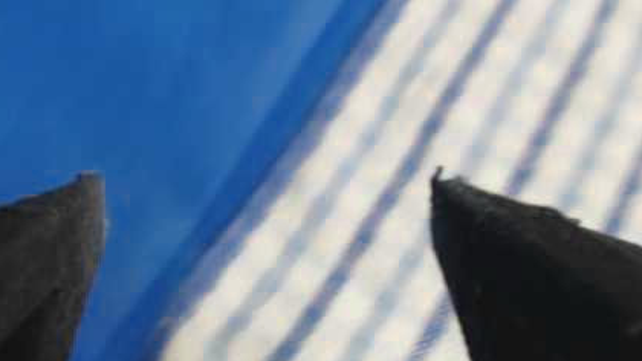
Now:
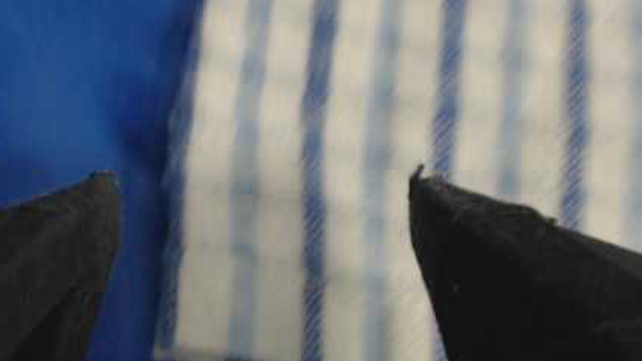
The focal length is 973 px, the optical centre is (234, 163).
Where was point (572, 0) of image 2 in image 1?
out of view
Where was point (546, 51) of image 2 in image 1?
out of view
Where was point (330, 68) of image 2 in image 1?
out of view
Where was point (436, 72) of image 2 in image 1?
out of view
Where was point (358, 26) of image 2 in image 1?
out of view
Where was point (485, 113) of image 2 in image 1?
out of view
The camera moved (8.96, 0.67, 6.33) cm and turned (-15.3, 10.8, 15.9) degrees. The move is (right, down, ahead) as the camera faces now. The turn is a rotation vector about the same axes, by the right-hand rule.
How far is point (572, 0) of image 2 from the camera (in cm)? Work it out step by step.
Same point in image 1: out of view, so can't triangulate
Depth ≈ 20.9 cm
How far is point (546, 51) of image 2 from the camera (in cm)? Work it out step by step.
Same point in image 1: out of view, so can't triangulate
Depth ≈ 20.5 cm
